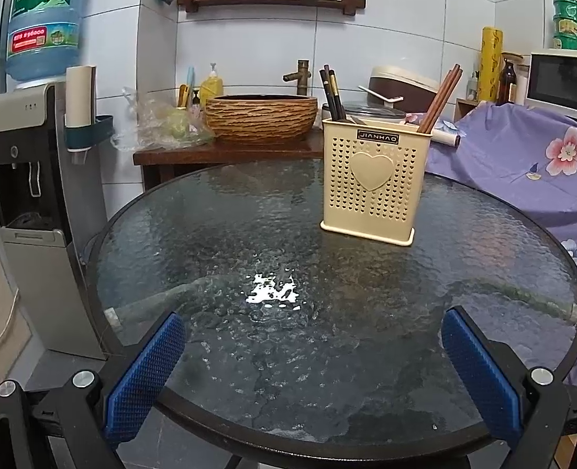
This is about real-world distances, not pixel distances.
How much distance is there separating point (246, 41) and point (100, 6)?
2.089ft

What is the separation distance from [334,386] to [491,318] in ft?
0.61

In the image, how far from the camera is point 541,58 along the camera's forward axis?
2.538ft

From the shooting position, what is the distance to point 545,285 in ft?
1.06

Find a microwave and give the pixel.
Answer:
(576, 80)

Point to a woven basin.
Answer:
(262, 119)

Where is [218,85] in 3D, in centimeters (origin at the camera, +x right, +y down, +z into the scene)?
(-29.6, -59.7, 118.6)

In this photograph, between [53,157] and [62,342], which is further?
[62,342]

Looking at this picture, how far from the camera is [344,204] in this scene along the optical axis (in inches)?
17.18

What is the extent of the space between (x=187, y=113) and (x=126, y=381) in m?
1.04

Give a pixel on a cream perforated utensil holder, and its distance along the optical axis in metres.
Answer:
(375, 181), 0.400 metres

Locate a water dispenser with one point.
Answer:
[37,191]

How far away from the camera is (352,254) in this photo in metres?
0.41

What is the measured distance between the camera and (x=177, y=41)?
1137mm

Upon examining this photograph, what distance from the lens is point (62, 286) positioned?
84.0 centimetres

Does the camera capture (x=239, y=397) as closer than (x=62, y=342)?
Yes

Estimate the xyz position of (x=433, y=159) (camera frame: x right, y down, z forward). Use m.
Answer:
(0.443, -0.230, 0.898)

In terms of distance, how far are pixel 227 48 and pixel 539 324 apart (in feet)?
4.49

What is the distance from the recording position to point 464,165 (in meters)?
0.83

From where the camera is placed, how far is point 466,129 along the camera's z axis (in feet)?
3.19

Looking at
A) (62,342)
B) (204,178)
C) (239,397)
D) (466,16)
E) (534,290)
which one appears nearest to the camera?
(239,397)

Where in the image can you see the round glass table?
[262,337]
